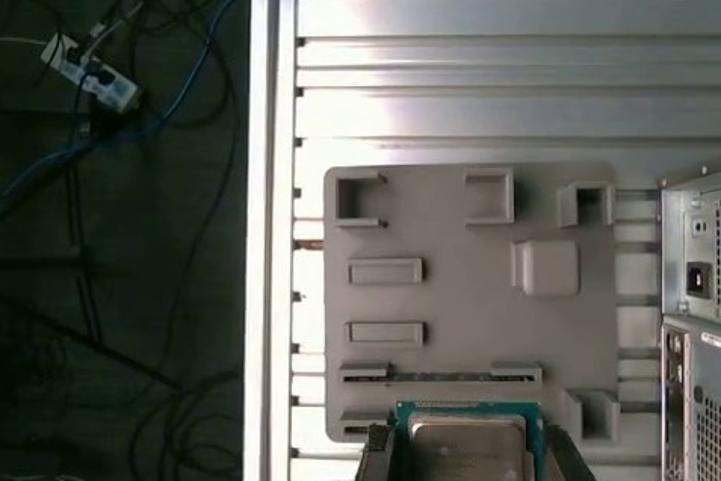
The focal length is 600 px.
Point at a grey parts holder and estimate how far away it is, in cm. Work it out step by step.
Position in the image: (470, 273)
Opposite edges: (325, 304), (616, 299)
Apparent size = √((616 - 325)² + (304 - 299)²) = 291 px
True size ≈ 21.8 cm
Depth = focal length × true size / apparent size = 600 × 21.8 / 291 = 44.9 cm
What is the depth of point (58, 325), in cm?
112.0
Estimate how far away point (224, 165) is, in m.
1.323
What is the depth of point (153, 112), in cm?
133.2
